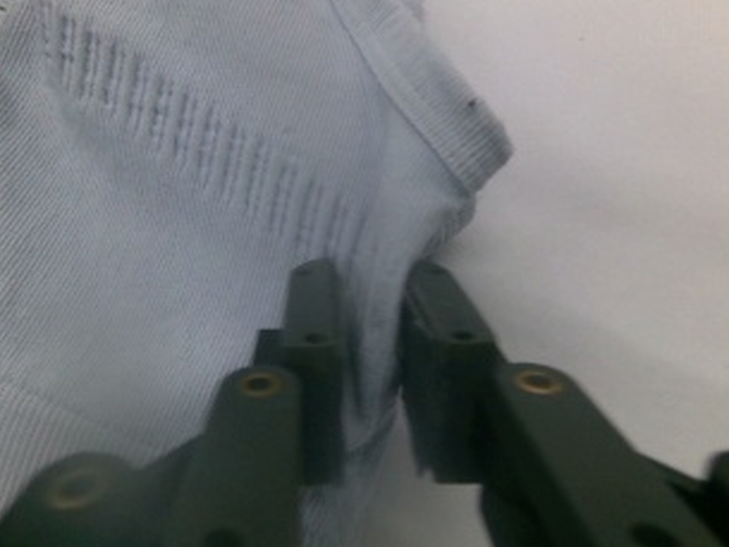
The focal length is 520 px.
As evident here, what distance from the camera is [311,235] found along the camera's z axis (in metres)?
0.133

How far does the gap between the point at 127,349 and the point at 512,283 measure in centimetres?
10.3

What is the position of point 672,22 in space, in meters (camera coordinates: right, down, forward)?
(0.113, -0.093, 0.200)

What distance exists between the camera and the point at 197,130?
0.135 metres

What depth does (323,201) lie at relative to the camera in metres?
0.131

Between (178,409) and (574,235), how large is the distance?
118mm

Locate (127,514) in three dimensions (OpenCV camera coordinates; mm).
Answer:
(-24, 25, 51)

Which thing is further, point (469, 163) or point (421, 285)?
point (469, 163)

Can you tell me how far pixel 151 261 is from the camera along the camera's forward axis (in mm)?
131

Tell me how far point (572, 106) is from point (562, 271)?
6.6 centimetres

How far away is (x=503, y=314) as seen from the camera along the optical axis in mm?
144

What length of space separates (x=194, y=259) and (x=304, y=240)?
2.9 cm

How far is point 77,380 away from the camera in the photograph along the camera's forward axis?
115 millimetres

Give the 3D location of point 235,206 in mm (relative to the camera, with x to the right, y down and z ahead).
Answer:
(-35, -18, 137)

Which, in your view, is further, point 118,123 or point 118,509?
point 118,123

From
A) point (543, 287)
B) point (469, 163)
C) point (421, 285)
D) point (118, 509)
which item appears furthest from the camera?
point (543, 287)

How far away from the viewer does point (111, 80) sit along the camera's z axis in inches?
5.37

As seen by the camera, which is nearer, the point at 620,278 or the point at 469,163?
the point at 469,163

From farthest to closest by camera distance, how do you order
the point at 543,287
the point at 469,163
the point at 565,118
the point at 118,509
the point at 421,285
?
the point at 565,118
the point at 543,287
the point at 469,163
the point at 421,285
the point at 118,509

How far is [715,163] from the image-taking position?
16.7cm

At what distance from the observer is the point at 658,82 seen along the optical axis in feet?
0.607
